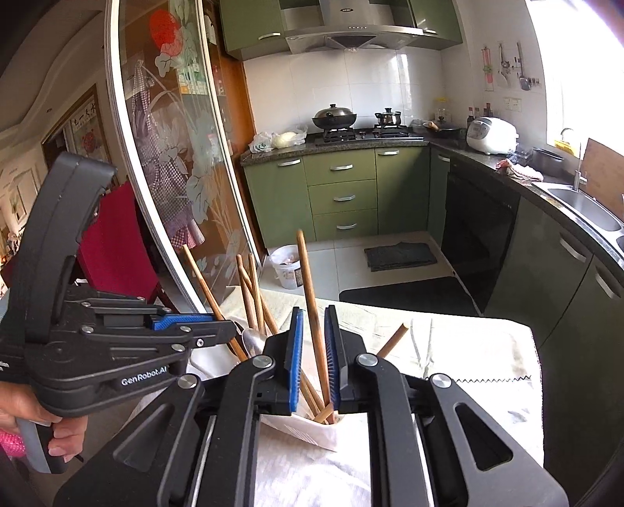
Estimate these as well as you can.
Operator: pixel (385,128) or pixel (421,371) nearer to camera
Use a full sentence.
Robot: Of pixel (385,128) and pixel (421,371), the shallower in depth is pixel (421,371).
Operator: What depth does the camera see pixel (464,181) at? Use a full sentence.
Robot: The range from the camera to pixel (464,181) is 102.2cm.
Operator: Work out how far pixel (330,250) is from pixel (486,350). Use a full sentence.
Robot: Pixel (330,250) and pixel (486,350) sit about 158.8cm from each other.
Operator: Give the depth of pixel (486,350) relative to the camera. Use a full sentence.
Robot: The z-distance from the camera to pixel (486,350) is 27.7cm.
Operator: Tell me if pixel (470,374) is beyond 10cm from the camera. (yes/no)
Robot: yes
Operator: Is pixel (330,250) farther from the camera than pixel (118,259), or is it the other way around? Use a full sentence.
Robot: Of pixel (330,250) and pixel (118,259), the one farther from the camera is pixel (330,250).
